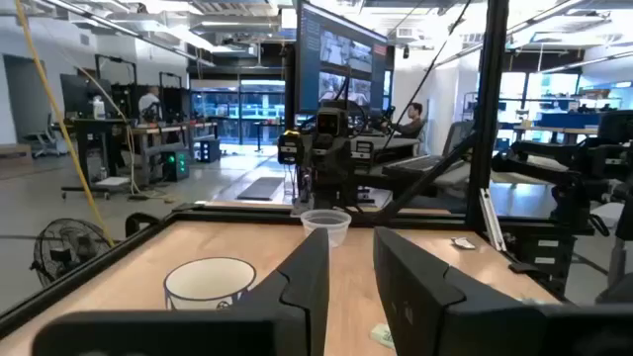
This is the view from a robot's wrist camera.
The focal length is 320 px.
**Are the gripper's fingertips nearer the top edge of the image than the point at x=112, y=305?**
Yes.

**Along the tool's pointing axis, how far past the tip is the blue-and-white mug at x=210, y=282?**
I'd say 18.6 cm.

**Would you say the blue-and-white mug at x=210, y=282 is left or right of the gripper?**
I'd say left.

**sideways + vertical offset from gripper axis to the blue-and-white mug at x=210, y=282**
It's 12.7 cm to the left and 16.2 cm down.

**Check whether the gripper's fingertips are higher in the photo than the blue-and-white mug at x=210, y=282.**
Yes.

